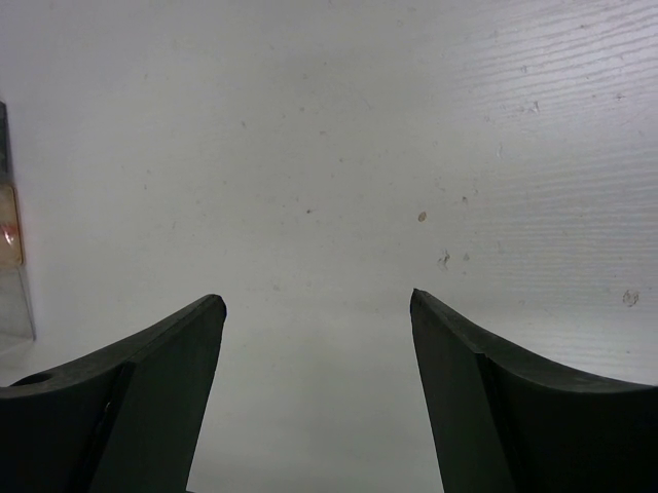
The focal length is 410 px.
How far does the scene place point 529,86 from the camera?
198 mm

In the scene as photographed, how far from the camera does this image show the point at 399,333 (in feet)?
0.79

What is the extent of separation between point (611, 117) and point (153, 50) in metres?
0.29

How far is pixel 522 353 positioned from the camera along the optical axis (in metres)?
0.09

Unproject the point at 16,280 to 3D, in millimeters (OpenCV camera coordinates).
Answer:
(-284, 29, 363)

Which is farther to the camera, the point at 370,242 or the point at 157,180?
the point at 157,180

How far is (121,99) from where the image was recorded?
302 mm

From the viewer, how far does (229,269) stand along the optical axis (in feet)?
0.92

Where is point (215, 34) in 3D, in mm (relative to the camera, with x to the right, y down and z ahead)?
(-76, -142, 265)

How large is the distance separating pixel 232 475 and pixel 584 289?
270 mm

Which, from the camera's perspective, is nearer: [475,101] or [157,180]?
[475,101]

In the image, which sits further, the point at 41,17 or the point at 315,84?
the point at 41,17

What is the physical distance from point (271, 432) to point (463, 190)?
207 millimetres

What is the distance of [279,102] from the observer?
0.828ft

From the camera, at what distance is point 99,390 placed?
0.230ft

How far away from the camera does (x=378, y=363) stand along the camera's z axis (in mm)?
246

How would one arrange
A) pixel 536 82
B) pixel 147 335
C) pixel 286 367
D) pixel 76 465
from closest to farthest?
pixel 76 465 < pixel 147 335 < pixel 536 82 < pixel 286 367

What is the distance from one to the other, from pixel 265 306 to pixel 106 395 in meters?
0.20

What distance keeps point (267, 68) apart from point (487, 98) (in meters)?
0.13

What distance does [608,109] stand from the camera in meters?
0.19

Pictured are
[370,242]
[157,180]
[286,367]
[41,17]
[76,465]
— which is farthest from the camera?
[41,17]

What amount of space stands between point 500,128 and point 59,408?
21.1cm

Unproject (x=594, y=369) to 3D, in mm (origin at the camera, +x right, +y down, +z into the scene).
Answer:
(132, 60, 202)
